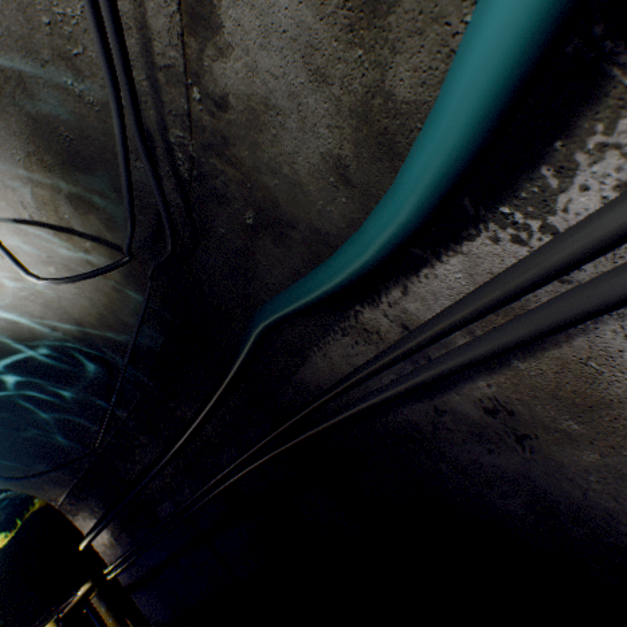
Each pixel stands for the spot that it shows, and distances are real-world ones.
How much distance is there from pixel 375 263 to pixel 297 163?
1.40 feet

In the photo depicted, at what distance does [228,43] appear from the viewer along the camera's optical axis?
1107mm

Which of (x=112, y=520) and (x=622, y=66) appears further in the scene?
(x=112, y=520)

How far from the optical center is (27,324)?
3.61 m

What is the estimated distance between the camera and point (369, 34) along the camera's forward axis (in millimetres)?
842

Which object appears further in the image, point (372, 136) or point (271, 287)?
point (271, 287)

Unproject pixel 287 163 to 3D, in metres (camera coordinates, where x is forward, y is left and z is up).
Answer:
(1.34, 0.08, 0.48)

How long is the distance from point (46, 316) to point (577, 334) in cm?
381

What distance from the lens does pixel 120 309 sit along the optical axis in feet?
10.7

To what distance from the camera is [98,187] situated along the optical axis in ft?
6.98

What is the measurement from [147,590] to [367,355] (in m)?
5.48

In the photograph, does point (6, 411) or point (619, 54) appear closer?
point (619, 54)

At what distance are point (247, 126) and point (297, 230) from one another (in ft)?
1.38

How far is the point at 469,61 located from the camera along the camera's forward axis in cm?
60

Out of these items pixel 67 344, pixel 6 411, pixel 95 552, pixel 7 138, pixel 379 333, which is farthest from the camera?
pixel 95 552

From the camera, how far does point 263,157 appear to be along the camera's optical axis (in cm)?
140

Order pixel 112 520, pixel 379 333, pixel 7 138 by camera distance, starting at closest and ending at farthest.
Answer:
pixel 379 333
pixel 7 138
pixel 112 520

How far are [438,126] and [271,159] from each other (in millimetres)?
770

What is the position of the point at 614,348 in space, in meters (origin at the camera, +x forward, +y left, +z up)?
(0.97, -0.63, -0.07)

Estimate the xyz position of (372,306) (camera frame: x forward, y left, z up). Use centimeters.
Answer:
(161, -21, 3)

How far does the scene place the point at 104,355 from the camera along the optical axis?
3930mm

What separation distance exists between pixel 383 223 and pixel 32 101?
1.72 metres

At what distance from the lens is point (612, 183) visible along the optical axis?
74 cm
